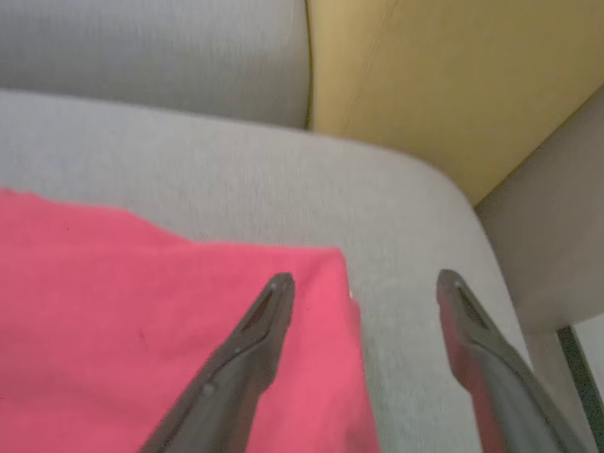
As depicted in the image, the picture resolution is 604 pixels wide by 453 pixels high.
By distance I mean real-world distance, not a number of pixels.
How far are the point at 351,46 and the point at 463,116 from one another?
146 mm

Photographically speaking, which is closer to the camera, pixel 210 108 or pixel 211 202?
pixel 211 202

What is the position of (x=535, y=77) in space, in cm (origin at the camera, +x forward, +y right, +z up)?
(34.7, 24.2, 15.7)

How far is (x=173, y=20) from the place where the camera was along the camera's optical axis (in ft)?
1.346

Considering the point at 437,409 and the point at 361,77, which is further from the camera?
the point at 361,77

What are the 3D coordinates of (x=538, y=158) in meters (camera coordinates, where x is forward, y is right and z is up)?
(0.471, 0.337, 0.100)

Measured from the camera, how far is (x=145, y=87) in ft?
1.404

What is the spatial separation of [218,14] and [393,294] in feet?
1.213

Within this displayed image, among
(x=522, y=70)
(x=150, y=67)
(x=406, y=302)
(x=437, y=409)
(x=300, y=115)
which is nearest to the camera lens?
(x=437, y=409)

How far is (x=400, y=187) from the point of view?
330 mm

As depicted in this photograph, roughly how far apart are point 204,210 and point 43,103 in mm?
148

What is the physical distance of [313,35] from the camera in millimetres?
511

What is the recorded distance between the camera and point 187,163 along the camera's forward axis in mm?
280

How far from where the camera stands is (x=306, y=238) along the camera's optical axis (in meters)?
0.263

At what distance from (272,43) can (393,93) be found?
0.530 ft

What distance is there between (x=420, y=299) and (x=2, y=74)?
0.466m

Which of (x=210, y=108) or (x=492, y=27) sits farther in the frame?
(x=210, y=108)

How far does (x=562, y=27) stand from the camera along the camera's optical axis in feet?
0.992

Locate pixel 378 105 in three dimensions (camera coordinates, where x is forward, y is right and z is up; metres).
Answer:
(0.402, 0.086, 0.136)

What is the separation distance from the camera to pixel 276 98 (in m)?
0.462

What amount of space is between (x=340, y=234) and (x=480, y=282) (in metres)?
0.130

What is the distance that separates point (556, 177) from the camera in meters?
0.442

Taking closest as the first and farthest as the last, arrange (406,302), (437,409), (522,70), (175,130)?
(437,409), (406,302), (175,130), (522,70)
